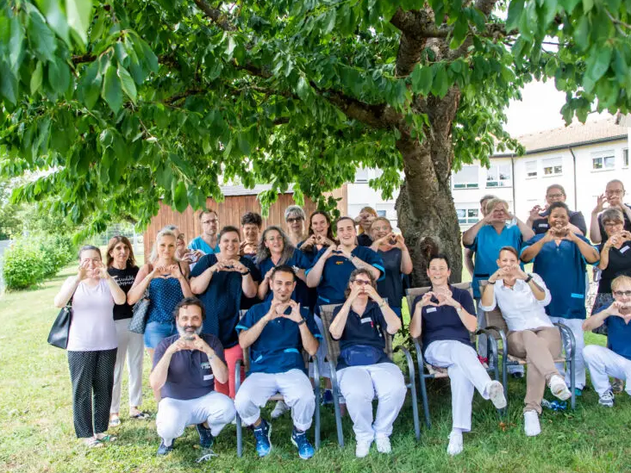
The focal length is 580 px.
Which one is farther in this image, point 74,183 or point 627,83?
point 74,183

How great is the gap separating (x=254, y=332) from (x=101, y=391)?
1488 millimetres

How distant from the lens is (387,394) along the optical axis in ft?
16.0

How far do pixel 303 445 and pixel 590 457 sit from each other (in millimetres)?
2210

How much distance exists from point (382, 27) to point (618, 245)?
333 cm

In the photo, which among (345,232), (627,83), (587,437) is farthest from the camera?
(345,232)

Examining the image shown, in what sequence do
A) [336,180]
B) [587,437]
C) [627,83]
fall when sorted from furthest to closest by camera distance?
[336,180], [587,437], [627,83]

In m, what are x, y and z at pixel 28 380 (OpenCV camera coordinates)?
(-3.77, 1.89, 7.70)

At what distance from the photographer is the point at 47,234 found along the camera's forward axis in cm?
3184

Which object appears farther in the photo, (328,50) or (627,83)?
(328,50)

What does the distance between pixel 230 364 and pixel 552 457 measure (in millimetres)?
2840

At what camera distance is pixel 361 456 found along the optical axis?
4.65 meters

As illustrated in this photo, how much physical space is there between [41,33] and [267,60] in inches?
120

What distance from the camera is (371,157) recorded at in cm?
825

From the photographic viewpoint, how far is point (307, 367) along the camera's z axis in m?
5.40

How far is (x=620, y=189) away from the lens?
240 inches

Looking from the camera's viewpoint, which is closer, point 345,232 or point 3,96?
point 3,96

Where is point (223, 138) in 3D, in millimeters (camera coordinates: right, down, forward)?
(-613, -658, 3878)

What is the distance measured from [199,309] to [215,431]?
1026 millimetres

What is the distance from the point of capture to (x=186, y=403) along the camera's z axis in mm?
4892

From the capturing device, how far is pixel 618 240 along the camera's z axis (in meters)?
5.78

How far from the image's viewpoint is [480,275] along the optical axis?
637cm

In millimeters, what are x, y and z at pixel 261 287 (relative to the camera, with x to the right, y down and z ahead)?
(-514, 486, 5566)
